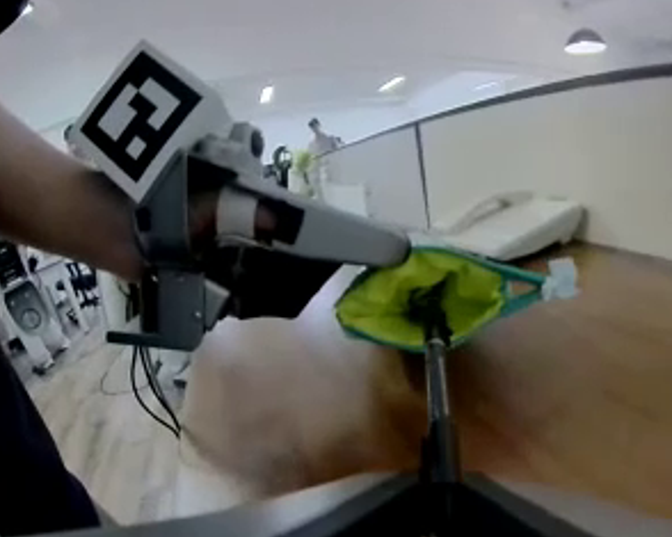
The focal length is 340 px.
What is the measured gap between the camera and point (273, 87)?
13.806 feet

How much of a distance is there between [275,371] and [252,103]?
470.6 cm

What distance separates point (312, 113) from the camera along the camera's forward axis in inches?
179.36

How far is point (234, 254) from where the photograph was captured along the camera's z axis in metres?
0.224

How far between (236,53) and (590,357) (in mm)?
4369

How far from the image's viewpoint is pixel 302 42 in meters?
3.661

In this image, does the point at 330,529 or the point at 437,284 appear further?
the point at 437,284

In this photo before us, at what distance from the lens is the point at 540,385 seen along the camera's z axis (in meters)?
0.206

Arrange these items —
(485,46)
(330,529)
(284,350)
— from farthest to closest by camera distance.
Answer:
(485,46) > (284,350) > (330,529)

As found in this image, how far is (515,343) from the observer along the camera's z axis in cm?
26.4

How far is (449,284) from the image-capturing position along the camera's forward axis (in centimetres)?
21.2

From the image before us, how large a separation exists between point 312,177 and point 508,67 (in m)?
3.820

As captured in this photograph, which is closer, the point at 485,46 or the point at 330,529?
the point at 330,529

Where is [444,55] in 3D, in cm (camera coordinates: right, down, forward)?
(119.8, -272.0, 389.2)

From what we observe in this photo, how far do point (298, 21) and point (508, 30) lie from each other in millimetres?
2675

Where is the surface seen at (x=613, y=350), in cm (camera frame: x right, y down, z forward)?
(21.9, 6.5, 21.1)

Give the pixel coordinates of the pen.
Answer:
[435, 391]

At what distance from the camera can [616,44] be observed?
3.664m
